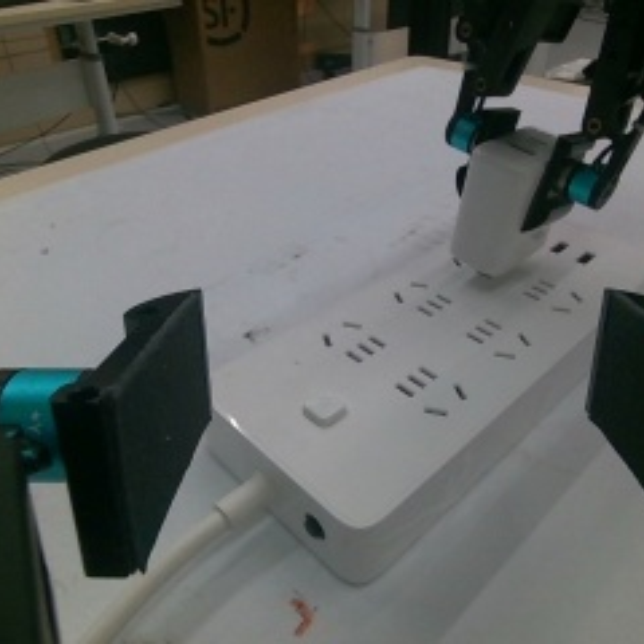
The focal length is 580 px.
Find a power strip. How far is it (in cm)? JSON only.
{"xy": [374, 409], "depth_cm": 20.1}
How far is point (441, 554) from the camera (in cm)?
18.9
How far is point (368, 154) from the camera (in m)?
0.47
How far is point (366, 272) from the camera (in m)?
0.33
